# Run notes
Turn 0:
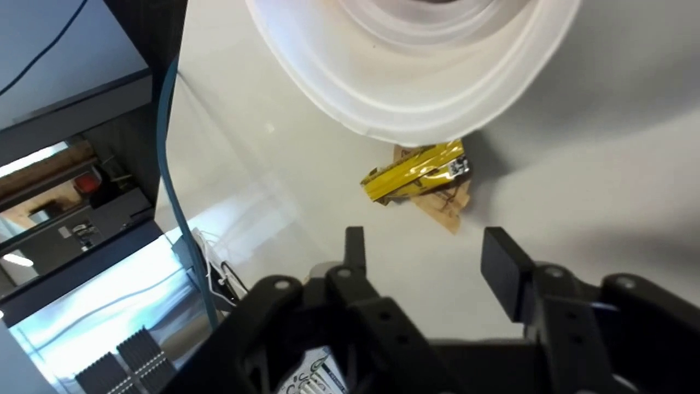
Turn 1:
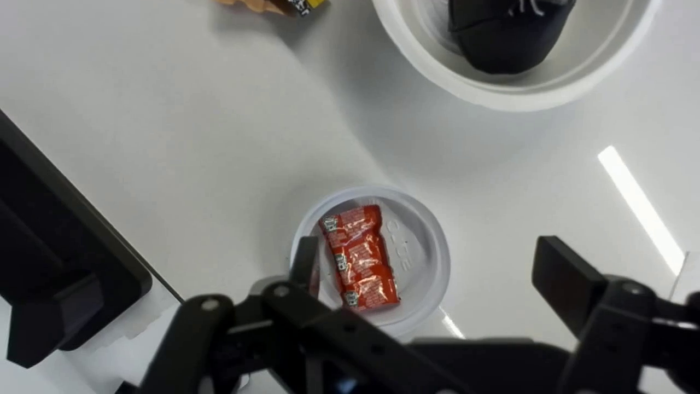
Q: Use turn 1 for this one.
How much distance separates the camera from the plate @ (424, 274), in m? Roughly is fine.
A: Close to 0.24 m.
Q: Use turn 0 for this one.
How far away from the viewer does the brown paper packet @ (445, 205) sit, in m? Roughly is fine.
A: About 0.23 m from the camera.
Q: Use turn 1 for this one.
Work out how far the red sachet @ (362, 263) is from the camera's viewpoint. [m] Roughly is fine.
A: 0.23 m or so.
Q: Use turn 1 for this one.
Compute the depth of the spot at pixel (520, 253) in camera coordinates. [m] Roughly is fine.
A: Around 0.26 m.
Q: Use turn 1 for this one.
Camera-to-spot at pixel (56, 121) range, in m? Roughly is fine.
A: The depth is 0.22 m.
